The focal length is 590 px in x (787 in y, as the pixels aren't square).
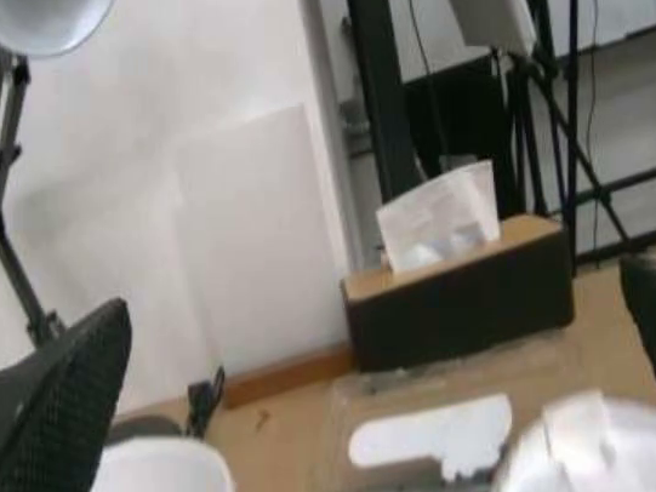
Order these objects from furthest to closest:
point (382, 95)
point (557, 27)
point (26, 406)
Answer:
point (557, 27) > point (382, 95) > point (26, 406)

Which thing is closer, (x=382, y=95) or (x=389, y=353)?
(x=389, y=353)

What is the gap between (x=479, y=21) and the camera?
53.18 inches

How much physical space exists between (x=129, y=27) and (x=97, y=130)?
0.09 m

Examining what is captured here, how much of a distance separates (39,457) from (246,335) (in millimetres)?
606

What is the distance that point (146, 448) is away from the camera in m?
0.41

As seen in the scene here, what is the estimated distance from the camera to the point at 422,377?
0.61m

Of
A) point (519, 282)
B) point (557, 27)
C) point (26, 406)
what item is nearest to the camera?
point (26, 406)

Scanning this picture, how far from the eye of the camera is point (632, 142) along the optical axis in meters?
2.65

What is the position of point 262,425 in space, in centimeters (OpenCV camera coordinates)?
(-6.9, 14.3, 62.1)

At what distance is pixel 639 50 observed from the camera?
256.3 centimetres

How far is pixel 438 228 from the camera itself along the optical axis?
0.63 metres

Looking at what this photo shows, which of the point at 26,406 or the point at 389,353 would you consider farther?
the point at 389,353

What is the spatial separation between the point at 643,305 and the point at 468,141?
8.154 feet

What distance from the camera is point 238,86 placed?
0.64 meters

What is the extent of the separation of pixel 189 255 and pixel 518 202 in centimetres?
194.7

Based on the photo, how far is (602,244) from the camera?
9.023 ft

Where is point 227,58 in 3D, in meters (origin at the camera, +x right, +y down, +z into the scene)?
(-0.109, -0.152, 0.638)

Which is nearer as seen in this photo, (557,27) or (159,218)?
(159,218)

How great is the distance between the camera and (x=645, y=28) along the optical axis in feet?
7.67

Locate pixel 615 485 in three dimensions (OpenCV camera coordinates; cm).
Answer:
(7.9, 5.0, 16.3)

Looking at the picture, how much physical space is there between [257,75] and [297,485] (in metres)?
0.33

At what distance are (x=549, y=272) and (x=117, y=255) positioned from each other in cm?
48.0
